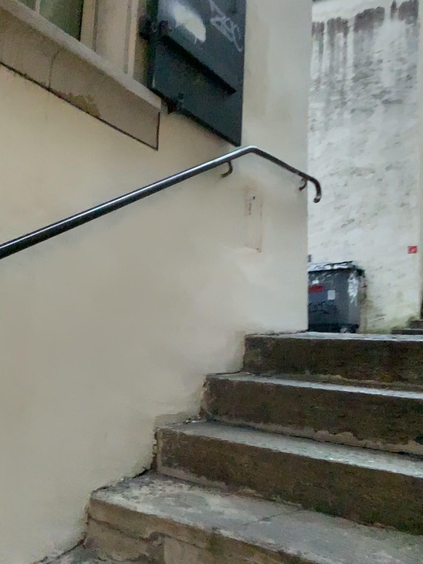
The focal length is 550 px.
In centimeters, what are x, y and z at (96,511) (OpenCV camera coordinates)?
(-35, 69, 163)

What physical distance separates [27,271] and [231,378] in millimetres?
968

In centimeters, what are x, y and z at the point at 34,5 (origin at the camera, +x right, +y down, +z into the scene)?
(-58, -91, 180)

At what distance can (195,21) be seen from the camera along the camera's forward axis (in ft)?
7.07

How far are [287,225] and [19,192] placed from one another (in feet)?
5.73

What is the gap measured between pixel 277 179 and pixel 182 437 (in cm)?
149

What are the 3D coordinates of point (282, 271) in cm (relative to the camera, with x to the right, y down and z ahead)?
(38, -6, 292)

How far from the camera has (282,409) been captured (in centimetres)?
197

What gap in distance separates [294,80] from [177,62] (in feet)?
4.01

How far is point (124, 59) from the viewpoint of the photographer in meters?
1.97

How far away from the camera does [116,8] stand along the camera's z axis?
199 centimetres

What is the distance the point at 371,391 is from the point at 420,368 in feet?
0.97

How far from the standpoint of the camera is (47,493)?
1555mm

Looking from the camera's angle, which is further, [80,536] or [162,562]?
[80,536]

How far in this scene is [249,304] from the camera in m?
2.58

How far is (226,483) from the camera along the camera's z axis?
173 centimetres

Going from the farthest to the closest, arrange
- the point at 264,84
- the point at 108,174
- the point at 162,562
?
the point at 264,84, the point at 108,174, the point at 162,562

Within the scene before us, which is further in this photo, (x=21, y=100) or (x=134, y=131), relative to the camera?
(x=134, y=131)

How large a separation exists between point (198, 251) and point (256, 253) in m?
0.48

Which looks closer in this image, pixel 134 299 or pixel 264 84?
pixel 134 299

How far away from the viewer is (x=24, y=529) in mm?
1484

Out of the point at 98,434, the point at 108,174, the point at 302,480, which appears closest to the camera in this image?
the point at 302,480

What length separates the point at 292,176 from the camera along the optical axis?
2937 mm
